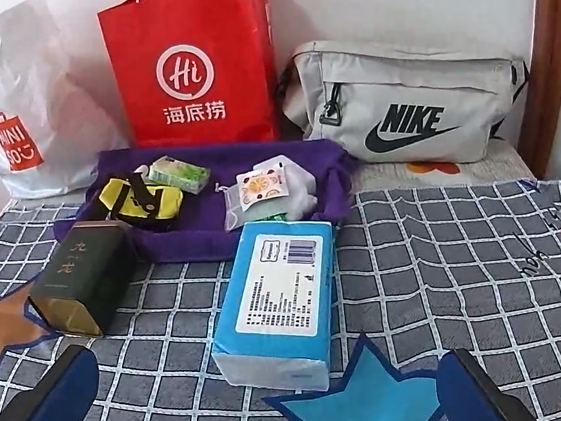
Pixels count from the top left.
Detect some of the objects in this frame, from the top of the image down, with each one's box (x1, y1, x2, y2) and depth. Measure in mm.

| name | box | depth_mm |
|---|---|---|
| beige Nike bag | [281, 41, 525, 163] | 519 |
| purple fabric basket | [54, 140, 356, 262] | 436 |
| green tissue packet | [147, 156, 210, 194] | 527 |
| yellow black pouch | [94, 173, 184, 231] | 499 |
| blue tissue pack | [212, 221, 334, 391] | 304 |
| dark green box | [30, 221, 137, 336] | 356 |

